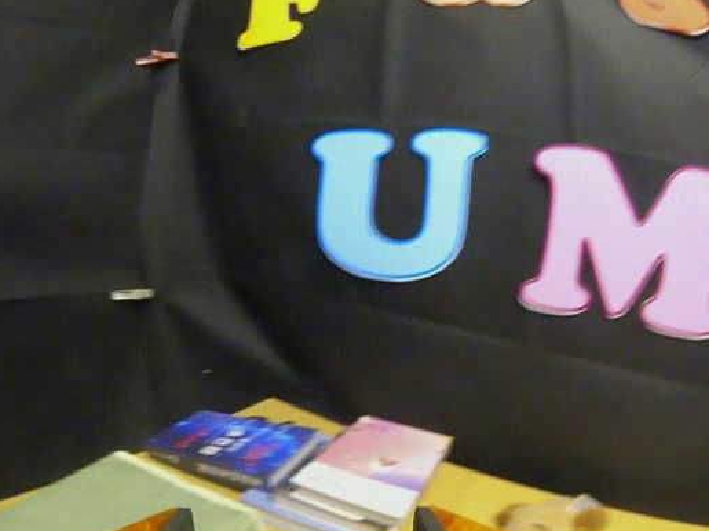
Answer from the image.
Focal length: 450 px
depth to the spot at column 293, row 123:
96 cm
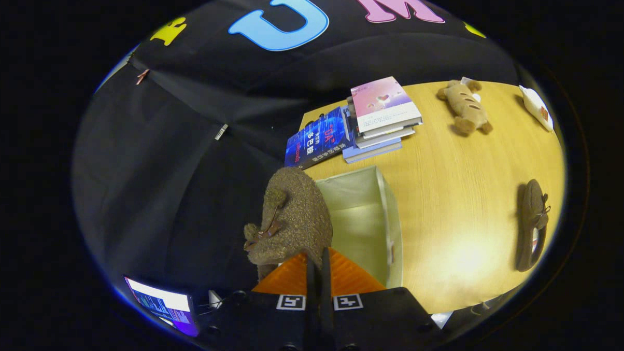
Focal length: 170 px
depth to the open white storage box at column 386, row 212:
20 cm
